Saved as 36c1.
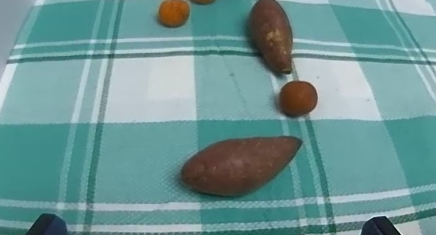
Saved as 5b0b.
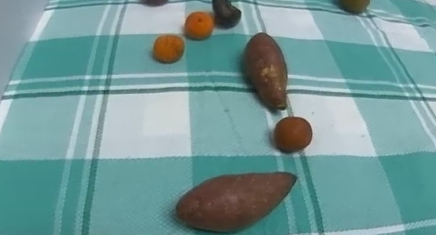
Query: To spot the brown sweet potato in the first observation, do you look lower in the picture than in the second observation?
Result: no
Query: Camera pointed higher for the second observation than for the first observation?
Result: yes
